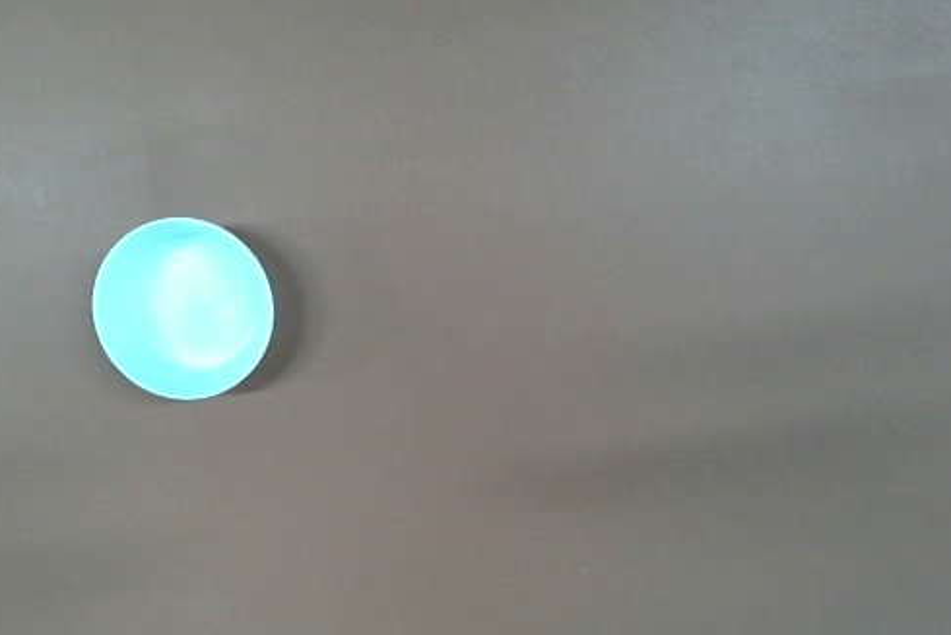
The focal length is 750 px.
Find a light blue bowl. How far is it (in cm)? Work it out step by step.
Location: (179, 296)
Edges: (183, 218), (183, 399)
Size in pixels = 399 − 218 = 181 px
True size ≈ 12.2 cm
Depth = focal length × true size ÷ size in pixels = 750 × 12.2 ÷ 181 = 50.6 cm
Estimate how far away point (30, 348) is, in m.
0.545
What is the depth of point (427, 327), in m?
0.533
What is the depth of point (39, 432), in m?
0.558
